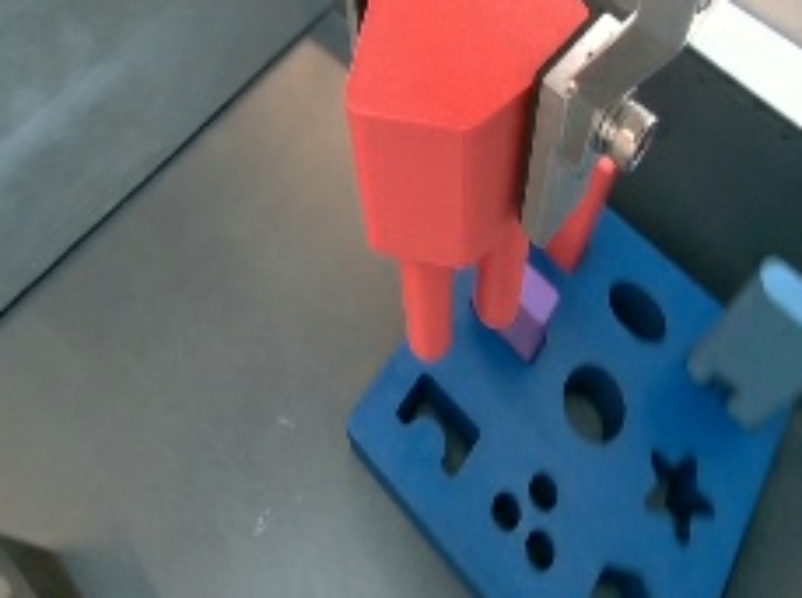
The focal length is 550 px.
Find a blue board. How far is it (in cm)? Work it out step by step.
Location: (600, 498)
Endpoints: (460, 570), (688, 378)
Size in the image = √((688 − 460)² + (570 − 378)²) = 298 px
Real size ≈ 18.6 cm
Depth = focal length × real size / size in the image = 550 × 18.6 / 298 = 34.3 cm
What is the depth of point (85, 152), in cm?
46.0
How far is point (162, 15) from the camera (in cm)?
49.1
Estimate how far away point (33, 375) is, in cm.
41.6
